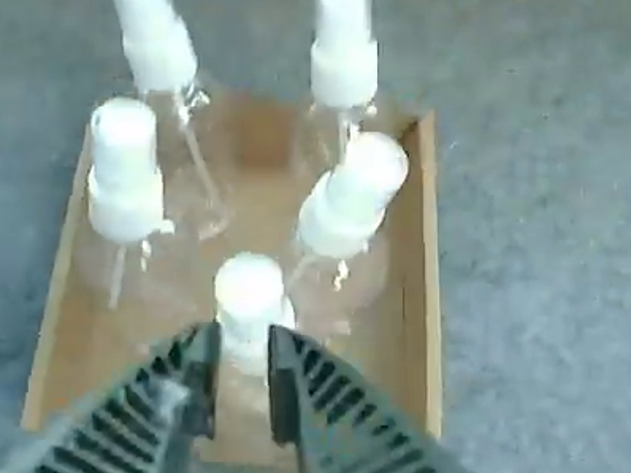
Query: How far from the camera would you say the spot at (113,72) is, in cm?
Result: 37.6
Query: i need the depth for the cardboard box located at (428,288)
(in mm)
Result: 287
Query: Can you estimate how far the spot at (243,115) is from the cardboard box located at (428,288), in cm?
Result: 11.9
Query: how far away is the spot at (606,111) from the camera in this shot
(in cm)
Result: 37.7
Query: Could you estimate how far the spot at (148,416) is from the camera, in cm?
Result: 10.2
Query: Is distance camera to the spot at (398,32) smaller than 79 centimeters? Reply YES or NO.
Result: YES.
